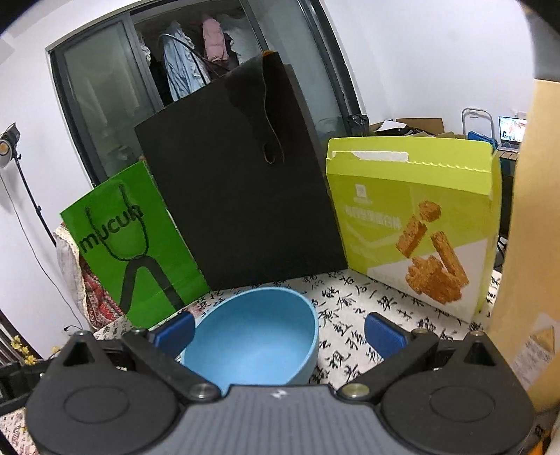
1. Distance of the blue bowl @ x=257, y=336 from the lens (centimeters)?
31.4 centimeters
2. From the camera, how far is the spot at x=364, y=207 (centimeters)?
29.9 centimeters
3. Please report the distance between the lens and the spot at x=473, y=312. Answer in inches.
8.7 inches
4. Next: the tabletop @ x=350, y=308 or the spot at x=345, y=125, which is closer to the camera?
the tabletop @ x=350, y=308
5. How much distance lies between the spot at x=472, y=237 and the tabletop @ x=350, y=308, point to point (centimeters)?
18.4 centimeters
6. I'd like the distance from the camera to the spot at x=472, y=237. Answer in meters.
0.189 meters
